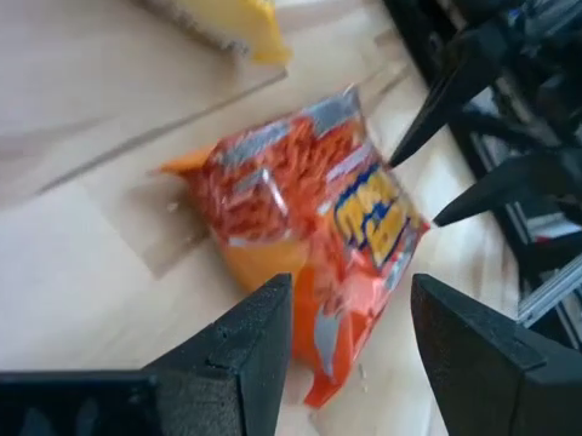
In camera coordinates, the packet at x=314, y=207 has a depth of 162 mm.
To center on the packet, the arm must translate left.
In the tool frame, the packet's up/down displacement from the approach line is 6 mm up.
